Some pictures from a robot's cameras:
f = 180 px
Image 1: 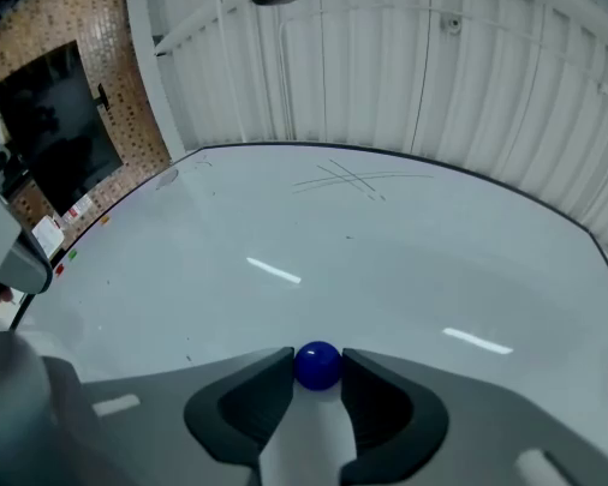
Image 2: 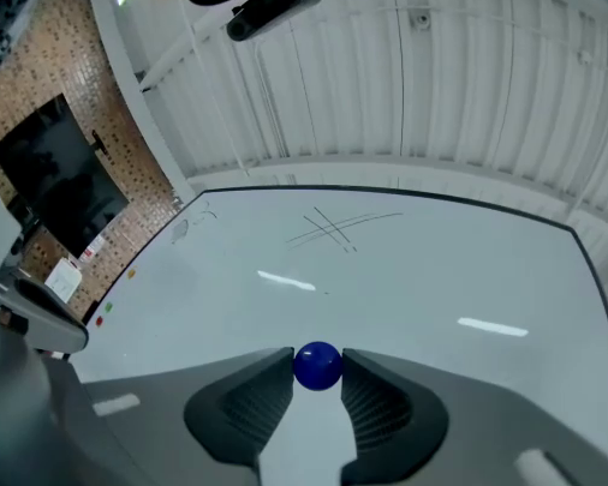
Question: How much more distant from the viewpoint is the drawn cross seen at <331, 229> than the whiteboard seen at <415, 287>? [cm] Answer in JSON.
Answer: {"estimate_cm": 12.6}

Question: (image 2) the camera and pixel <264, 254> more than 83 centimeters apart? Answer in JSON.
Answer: {"estimate": false}

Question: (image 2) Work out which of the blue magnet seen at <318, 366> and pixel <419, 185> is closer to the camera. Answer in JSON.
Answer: {"estimate": "blue magnet seen at <318, 366>"}

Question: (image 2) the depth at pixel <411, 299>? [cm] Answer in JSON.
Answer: {"estimate_cm": 20.5}

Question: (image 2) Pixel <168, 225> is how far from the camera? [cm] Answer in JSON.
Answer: {"estimate_cm": 58.1}

